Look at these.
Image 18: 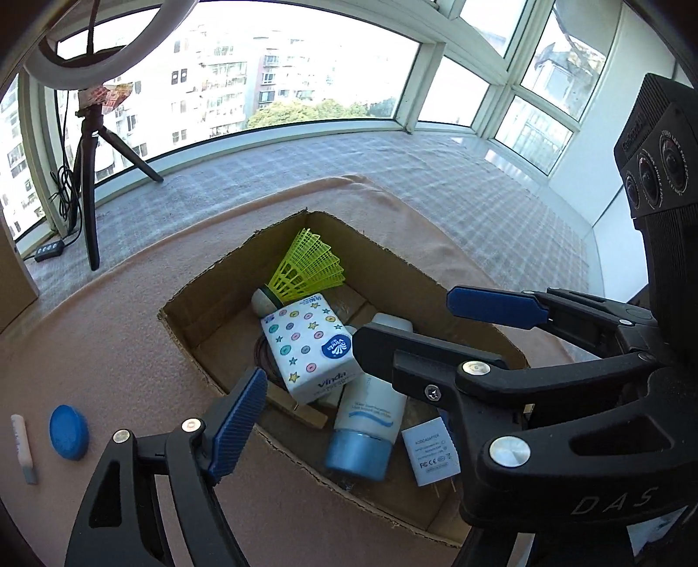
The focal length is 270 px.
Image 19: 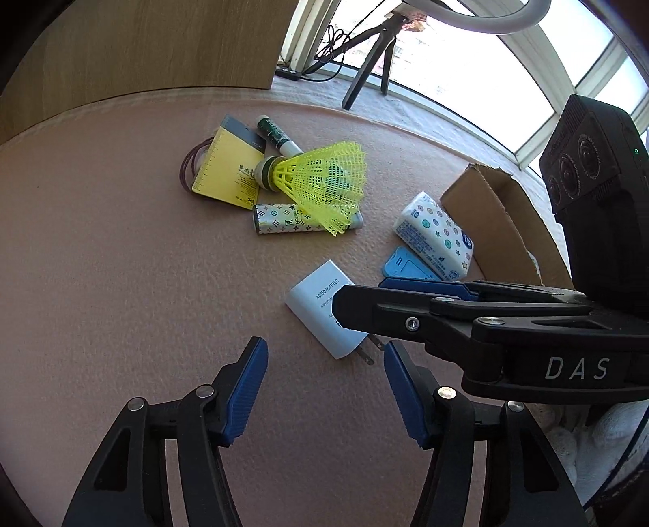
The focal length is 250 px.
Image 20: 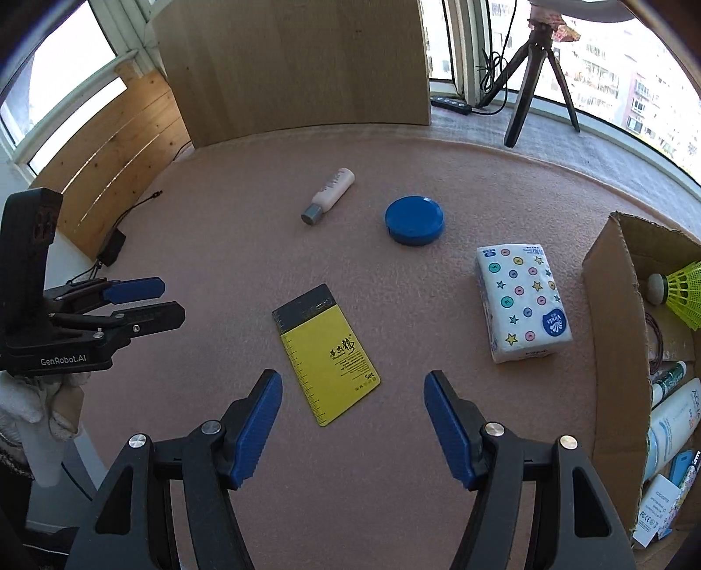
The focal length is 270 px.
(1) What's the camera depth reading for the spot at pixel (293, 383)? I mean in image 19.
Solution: Approximately 13.0 cm.
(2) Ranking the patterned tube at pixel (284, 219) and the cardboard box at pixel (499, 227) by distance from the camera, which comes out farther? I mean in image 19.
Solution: Looks like the cardboard box.
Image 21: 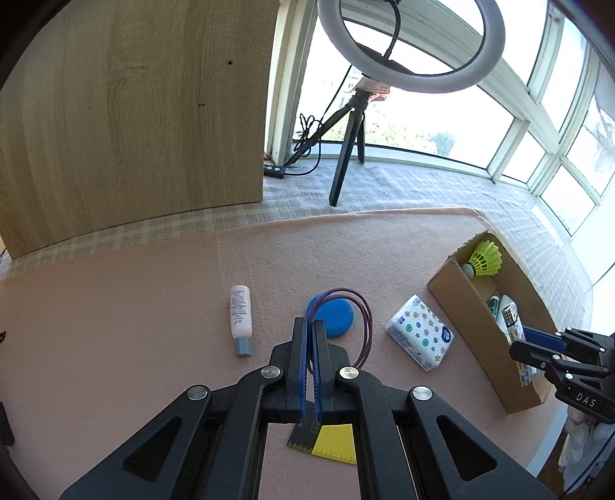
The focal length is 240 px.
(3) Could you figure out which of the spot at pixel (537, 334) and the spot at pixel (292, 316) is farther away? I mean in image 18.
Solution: The spot at pixel (537, 334).
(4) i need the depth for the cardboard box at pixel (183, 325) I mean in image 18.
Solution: Estimated at 17.7 cm.
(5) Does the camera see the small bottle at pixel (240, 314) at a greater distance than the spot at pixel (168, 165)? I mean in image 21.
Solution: no
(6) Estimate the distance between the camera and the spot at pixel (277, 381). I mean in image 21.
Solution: The depth is 7.3 cm.
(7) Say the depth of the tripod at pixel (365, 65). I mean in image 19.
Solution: That's 26.7 cm.
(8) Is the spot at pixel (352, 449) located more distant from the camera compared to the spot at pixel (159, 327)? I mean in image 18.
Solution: no
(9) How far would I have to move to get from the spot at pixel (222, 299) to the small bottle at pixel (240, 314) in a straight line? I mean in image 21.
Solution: About 3.9 cm apart.
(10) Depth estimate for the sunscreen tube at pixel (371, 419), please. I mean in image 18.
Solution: The depth is 17.0 cm.
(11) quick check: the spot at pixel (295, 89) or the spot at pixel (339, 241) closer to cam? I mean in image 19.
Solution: That's the spot at pixel (339, 241).
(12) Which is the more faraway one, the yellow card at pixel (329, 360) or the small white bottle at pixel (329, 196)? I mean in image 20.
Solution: The small white bottle sits farther back.
